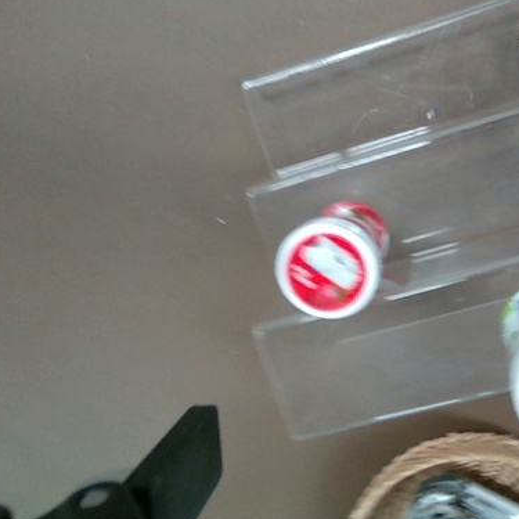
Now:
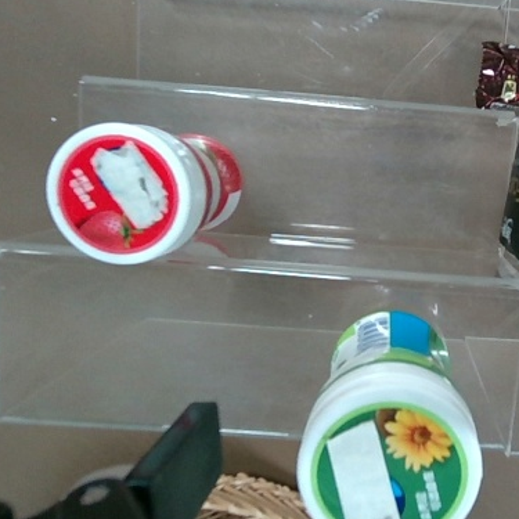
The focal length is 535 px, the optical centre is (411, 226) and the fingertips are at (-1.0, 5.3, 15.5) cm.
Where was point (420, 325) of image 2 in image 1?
out of view
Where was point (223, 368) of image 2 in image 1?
[428, 361]
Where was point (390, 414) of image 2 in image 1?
out of view
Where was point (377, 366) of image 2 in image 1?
out of view
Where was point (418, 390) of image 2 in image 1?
out of view
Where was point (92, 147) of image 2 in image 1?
[298, 248]
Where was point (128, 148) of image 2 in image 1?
[320, 240]
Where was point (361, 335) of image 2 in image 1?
out of view
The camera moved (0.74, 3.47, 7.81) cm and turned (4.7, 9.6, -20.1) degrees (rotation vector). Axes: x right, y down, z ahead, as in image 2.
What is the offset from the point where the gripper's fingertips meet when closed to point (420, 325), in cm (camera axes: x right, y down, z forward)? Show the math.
Same point in image 1: out of view, so can't triangulate
Depth: about 22.5 cm
Right of the camera = (x - centre x) * depth / focal length = (420 - 411) * 22.5 / 535 = 0.4 cm
Down from the camera = (y - centre y) * depth / focal length = (325 - 226) * 22.5 / 535 = 4.2 cm
Offset = (right, down, depth) - fingertips = (0.4, 4.2, 22.5) - (-1.0, 5.3, 15.5) = (1.4, -1.1, 7.0) cm
Between the fingers? no
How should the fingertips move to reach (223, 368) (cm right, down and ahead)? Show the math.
Same point in image 1: (428, 361)
Lens distortion: small
Without the rotation = (428, 361) rotated by (-4.7, -9.6, 20.1) degrees = (281, 392)
Shift in x = 281 - 223 = 58 px
Pixels from centre = 281 - 411 = -130 px
Depth = (focal length * move right - pixels from centre * move ahead) / shift = (535 * 0.74 - (-130) * 7.81) / 58 = (395.9 - (-1015.3)) / 58 = 1411.2 / 58 = 24.3 cm
Right of the camera = (x - centre x) * depth / focal length = (223 - 411) * 24.3 / 535 = -8.5 cm
Down from the camera = (y - centre y) * depth / focal length = (368 - 226) * 24.3 / 535 = 6.4 cm
Offset = (right, down, depth) - fingertips = (-8.5, 6.4, 24.3) - (-1.0, 5.3, 15.5) = (-7.5, 1.1, 8.8) cm
Between the fingers? no
